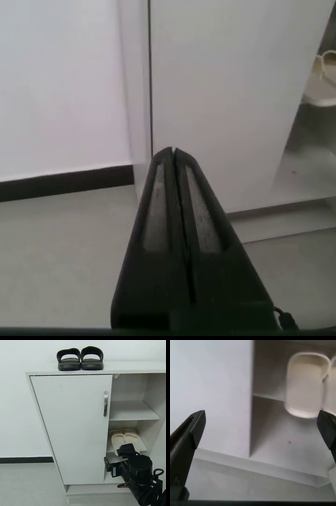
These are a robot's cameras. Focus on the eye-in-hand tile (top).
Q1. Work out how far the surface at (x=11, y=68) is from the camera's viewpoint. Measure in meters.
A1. 0.560 meters

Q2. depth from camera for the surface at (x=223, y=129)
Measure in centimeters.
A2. 45.5 centimeters

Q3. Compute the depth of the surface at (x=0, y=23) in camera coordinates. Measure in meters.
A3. 0.513 meters

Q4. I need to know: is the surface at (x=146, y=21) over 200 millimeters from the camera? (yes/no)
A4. Yes

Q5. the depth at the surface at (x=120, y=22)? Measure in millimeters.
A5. 557 millimeters

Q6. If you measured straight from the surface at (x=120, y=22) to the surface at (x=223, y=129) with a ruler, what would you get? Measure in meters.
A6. 0.290 meters

